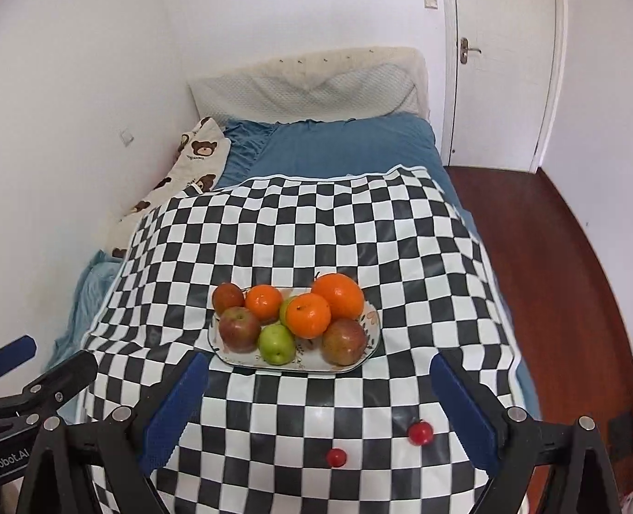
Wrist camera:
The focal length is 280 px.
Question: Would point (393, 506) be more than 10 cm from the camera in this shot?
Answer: Yes

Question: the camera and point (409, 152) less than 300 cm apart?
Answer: Yes

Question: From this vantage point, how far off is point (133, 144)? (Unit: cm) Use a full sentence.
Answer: From where the picture was taken, point (133, 144) is about 121.5 cm away.

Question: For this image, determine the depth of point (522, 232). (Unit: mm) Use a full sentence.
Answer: The range from the camera to point (522, 232) is 1467 mm.

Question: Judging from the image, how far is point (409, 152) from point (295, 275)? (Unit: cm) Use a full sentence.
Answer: From point (409, 152) to point (295, 275) it is 109.9 cm.

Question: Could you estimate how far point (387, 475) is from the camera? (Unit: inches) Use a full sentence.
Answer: The distance between the lens and point (387, 475) is 10.8 in.

